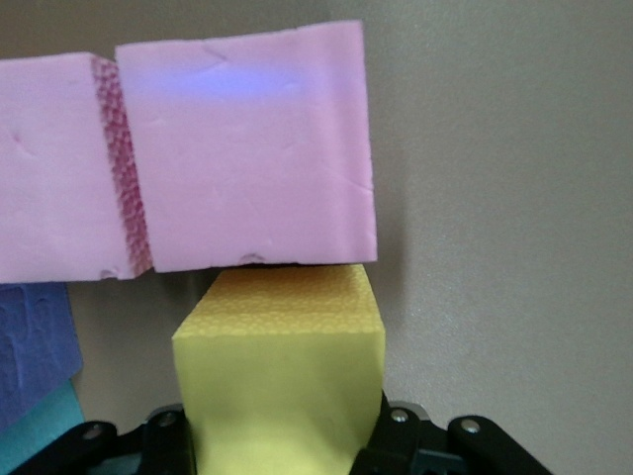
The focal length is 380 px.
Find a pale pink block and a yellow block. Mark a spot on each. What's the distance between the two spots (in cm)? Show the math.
Pale pink block: pixel (249, 128), depth ≈ 9.5 cm
Yellow block: pixel (280, 348), depth ≈ 10.3 cm
Offset across the image ≈ 5.7 cm
Depth offset = 10.3 − 9.5 = 0.8 cm
Straight-line distance = √(offset across the image² + depth offset²) = √(5.7² + 0.8²) = 5.8 cm
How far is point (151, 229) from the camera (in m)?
0.10
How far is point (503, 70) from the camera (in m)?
0.14
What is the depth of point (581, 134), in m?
0.15
